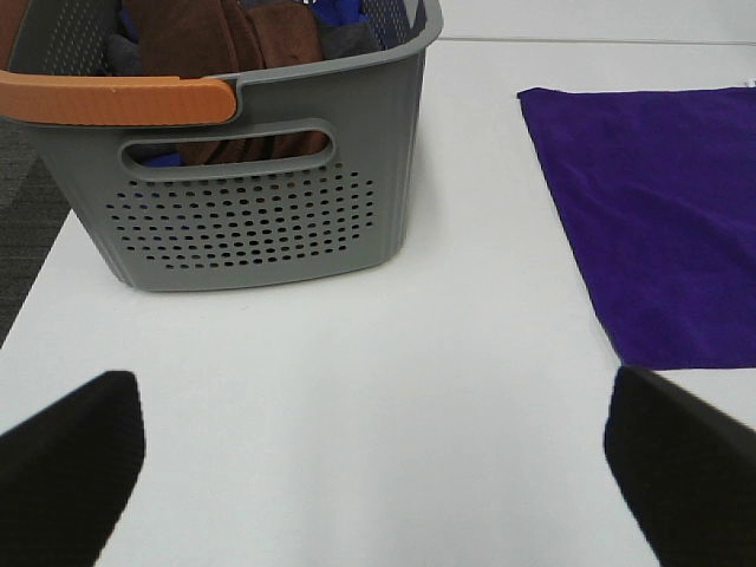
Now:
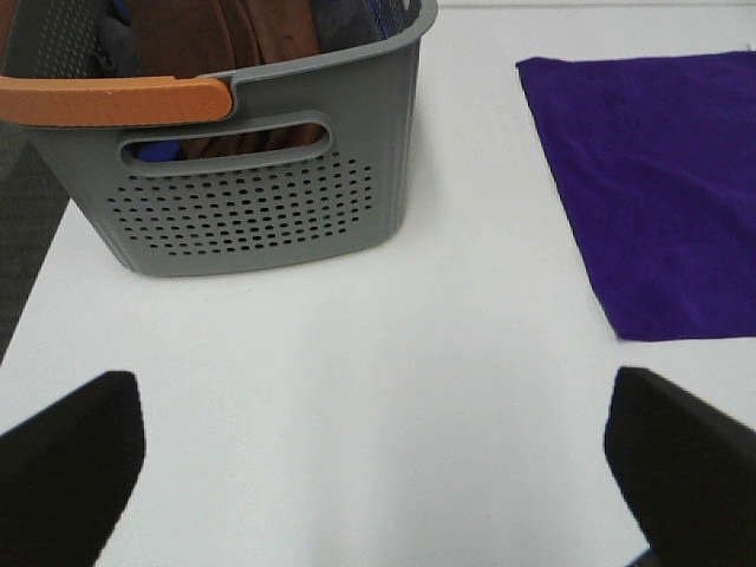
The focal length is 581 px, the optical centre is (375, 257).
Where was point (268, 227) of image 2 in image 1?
[268, 241]
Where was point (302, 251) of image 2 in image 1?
[301, 268]
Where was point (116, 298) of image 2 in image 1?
[108, 311]
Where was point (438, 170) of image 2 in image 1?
[440, 194]
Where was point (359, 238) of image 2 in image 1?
[359, 256]
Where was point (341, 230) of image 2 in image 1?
[342, 248]
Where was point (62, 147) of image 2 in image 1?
[62, 148]
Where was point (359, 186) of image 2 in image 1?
[361, 200]
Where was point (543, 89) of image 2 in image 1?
[545, 118]
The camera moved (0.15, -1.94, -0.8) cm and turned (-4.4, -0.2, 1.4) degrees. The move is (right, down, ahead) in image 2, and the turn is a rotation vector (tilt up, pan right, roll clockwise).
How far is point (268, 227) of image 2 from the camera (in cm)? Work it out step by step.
Match in image 1: (268, 241)
Lens distortion: small
With the camera's turn undone = (268, 241) rotated by (4.4, 0.2, -1.4) degrees = (269, 199)
Parallax in y = 199 - 227 = -28 px
Pixels from centre = 199 - 257 = -58 px
Depth = (focal length * move down - pixels from centre * move ahead) / parallax = (581 * (-1.94) - (-58) * (-0.8)) / (-28) = (-1127.14 - 46.4) / (-28) = -1173.54 / (-28) = 41.9 cm
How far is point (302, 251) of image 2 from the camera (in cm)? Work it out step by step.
Match in image 1: (301, 268)
Lens distortion: small
With the camera's turn undone = (301, 268) rotated by (4.4, 0.2, -1.4) degrees = (303, 225)
Parallax in y = 225 - 251 = -26 px
Pixels from centre = 225 - 257 = -32 px
Depth = (focal length * move down - pixels from centre * move ahead) / parallax = (581 * (-1.94) - (-32) * (-0.8)) / (-26) = (-1127.14 - 25.6) / (-26) = -1152.74 / (-26) = 44.3 cm
